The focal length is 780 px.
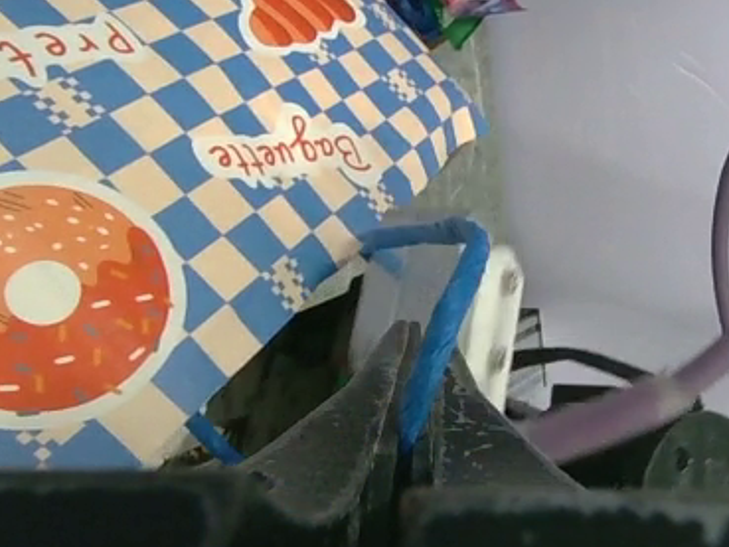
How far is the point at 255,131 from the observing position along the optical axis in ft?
0.640

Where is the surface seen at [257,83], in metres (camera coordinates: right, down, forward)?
(-0.027, -0.049, 0.203)

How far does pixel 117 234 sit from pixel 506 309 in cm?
8.6

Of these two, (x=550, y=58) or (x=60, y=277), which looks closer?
(x=60, y=277)

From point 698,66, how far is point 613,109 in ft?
0.320

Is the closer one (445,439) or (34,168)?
(445,439)

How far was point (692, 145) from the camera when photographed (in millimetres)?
746

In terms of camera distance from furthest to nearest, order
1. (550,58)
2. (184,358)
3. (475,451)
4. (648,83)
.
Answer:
(550,58) → (648,83) → (184,358) → (475,451)

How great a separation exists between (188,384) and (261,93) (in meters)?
0.081

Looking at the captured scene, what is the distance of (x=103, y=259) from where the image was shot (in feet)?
0.526

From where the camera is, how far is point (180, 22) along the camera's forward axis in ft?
0.646

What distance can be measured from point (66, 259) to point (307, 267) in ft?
0.179

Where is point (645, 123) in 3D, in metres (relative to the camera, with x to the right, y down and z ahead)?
(0.291, -0.156, 0.772)

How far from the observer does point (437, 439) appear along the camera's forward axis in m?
0.091

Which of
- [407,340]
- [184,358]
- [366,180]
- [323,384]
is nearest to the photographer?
[407,340]

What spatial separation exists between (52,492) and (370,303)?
19.1cm

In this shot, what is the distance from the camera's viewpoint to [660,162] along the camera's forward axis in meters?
0.770

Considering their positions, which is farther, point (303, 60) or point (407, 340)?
point (303, 60)

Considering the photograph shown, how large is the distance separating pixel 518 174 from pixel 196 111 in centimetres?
72.7

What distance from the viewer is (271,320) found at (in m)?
0.176

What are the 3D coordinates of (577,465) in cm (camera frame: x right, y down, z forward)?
(6.3, 5.7, 22.5)

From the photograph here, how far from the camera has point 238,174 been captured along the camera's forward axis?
0.610 feet

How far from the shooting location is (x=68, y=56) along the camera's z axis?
0.575 ft
